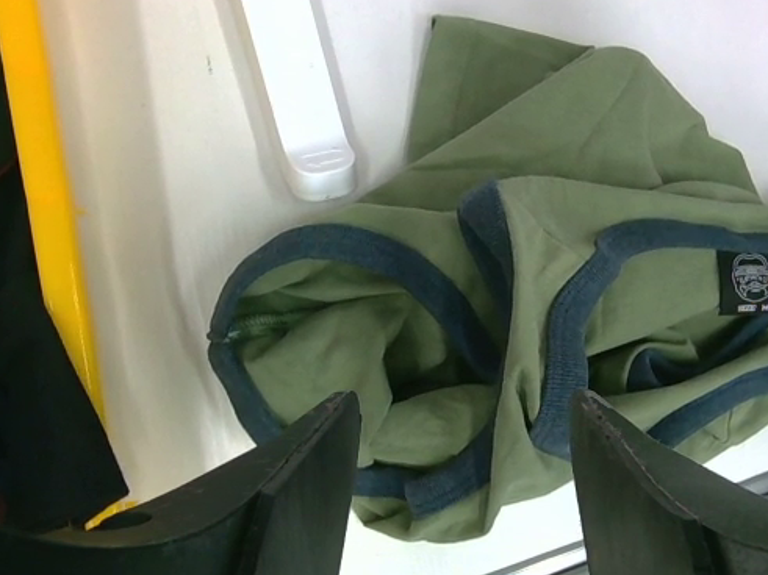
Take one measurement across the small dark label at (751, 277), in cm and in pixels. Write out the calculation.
True span ≈ 3.1 cm
Opposite edges: (751, 253), (751, 314)
Apparent span = 314 - 253 = 61 px
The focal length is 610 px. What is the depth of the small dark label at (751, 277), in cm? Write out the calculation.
Distance from the camera = focal length × true span / apparent span = 610 × 3.1 / 61 = 31.0 cm
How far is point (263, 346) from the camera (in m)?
0.259
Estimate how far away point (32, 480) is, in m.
0.192
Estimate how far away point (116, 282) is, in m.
0.260
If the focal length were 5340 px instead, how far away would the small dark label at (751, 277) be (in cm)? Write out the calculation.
Distance from the camera = focal length × true span / apparent span = 5340 × 3.1 / 61 = 271.4 cm
